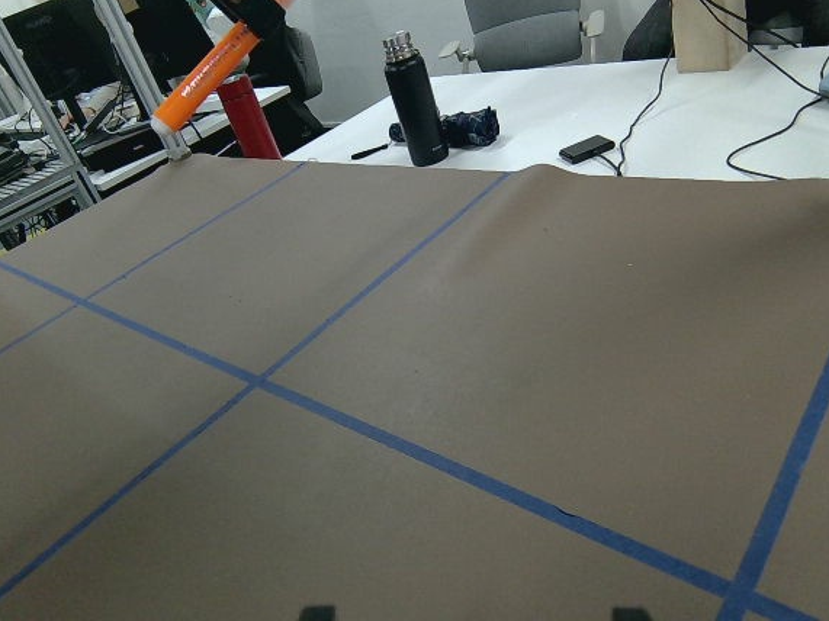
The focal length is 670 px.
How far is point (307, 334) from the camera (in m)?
0.63
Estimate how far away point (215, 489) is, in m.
0.48
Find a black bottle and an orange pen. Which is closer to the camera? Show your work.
Black bottle: at (407, 76), depth ≈ 113.1 cm
Orange pen: at (238, 41), depth ≈ 36.0 cm
Depths: 36.0 < 113.1
Answer: orange pen
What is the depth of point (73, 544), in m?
0.48
